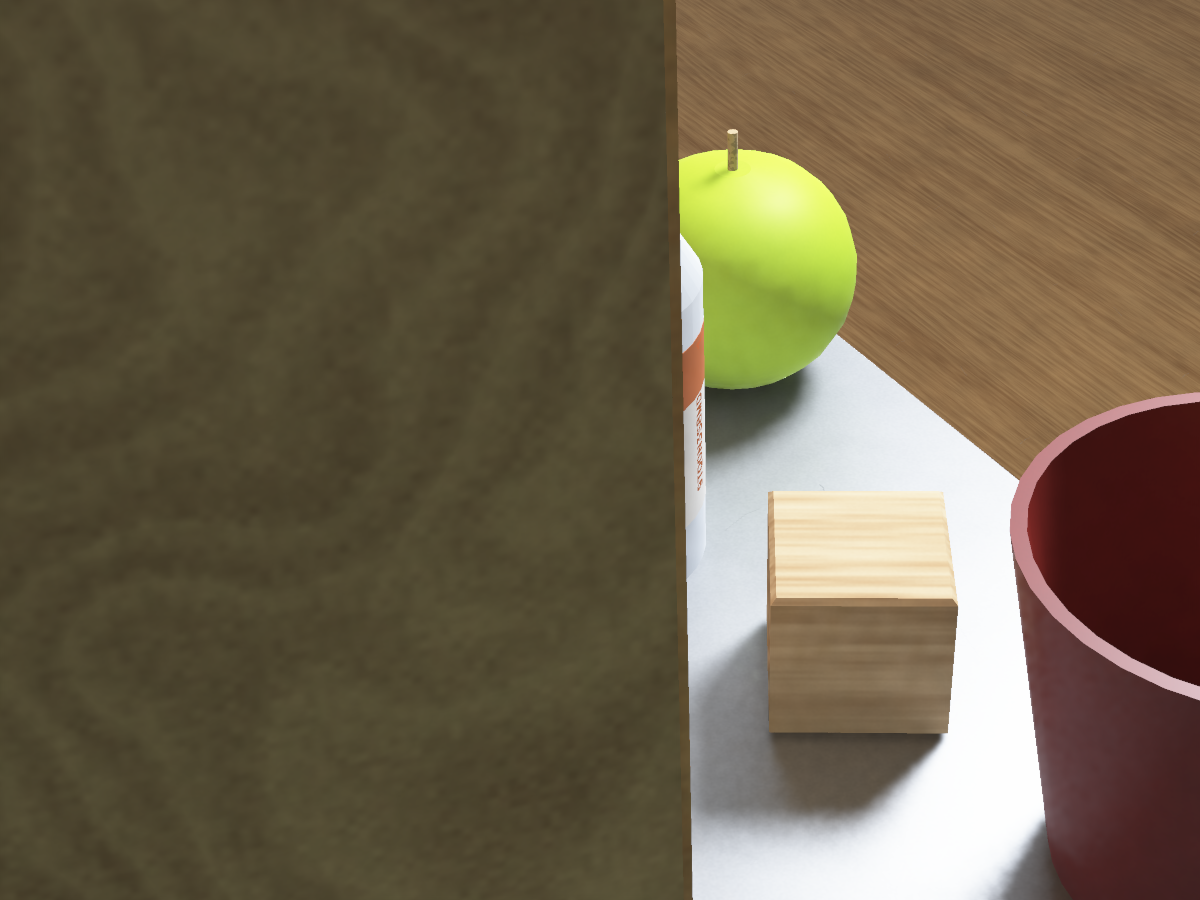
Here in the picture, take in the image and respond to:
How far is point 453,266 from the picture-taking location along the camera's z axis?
236mm

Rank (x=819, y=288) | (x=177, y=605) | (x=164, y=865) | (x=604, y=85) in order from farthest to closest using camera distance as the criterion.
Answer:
(x=819, y=288) > (x=164, y=865) > (x=177, y=605) > (x=604, y=85)

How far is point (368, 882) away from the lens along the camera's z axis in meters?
0.289

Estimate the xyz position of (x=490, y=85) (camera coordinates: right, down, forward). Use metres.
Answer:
(-0.012, -0.039, 0.224)

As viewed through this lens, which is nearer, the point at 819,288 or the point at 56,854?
the point at 56,854

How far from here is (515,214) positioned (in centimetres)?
23.4

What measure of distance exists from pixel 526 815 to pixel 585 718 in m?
0.018

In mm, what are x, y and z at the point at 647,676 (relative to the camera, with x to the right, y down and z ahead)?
(6, 31, 282)

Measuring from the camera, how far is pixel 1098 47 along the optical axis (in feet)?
7.206

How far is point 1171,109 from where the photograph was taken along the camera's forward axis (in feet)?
6.820

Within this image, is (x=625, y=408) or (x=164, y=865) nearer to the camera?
(x=625, y=408)

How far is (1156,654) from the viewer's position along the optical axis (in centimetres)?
41.3

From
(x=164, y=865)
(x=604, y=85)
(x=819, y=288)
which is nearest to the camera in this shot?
(x=604, y=85)

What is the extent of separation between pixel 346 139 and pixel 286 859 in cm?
10.7

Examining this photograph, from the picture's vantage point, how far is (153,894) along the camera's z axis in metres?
0.278

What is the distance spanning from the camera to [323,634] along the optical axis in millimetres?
261

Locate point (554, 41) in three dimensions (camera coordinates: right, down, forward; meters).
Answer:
(-0.005, -0.044, 0.224)

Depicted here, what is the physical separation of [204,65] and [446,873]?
128 millimetres

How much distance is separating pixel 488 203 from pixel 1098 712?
164mm

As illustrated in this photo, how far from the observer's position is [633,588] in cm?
27.2

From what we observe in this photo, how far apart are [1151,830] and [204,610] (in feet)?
0.594

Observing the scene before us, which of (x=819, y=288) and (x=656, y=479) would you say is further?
(x=819, y=288)

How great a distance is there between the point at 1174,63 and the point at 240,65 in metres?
2.077
